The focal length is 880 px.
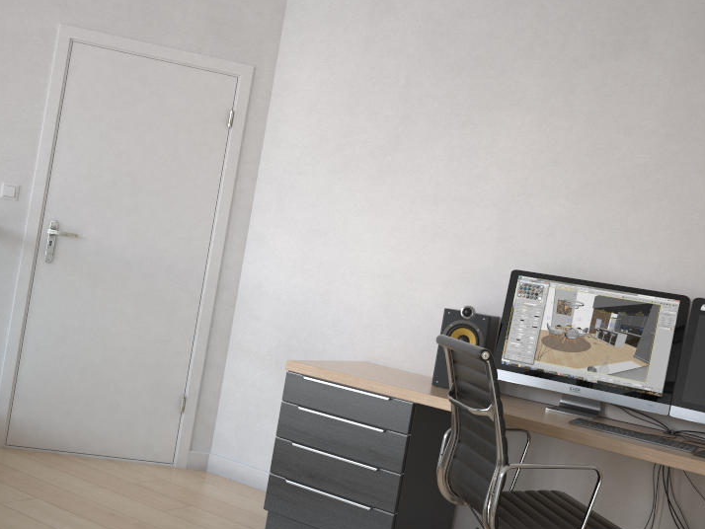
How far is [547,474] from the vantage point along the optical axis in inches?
143

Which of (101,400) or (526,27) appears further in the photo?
(101,400)

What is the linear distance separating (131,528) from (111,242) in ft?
5.16

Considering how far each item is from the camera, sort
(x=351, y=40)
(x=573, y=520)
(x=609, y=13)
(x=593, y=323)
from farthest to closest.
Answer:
(x=351, y=40)
(x=609, y=13)
(x=593, y=323)
(x=573, y=520)

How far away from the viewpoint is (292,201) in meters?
4.49

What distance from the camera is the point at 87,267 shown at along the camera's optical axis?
4471mm

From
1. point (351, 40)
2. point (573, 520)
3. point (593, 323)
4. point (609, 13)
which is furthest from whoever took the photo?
point (351, 40)

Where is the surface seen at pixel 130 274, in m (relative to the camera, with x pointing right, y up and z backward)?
(-1.13, -0.05, -4.51)

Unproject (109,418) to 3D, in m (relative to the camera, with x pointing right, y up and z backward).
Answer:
(-1.25, -0.79, -4.51)

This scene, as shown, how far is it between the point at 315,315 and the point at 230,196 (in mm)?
797

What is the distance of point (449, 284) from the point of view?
156 inches

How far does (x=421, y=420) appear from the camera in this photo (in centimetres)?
339

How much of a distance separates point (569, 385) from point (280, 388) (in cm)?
157

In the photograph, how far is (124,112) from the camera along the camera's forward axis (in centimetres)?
449

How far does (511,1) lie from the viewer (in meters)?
3.94

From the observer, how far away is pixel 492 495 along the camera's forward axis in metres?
2.67

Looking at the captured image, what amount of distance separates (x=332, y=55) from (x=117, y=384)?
6.57ft

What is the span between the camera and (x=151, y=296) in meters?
4.54

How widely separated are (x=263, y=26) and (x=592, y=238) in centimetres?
211

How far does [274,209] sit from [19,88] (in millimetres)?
1383

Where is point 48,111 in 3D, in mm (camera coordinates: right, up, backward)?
(-1506, 761, -4411)

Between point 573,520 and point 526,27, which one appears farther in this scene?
point 526,27

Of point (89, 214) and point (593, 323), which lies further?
point (89, 214)
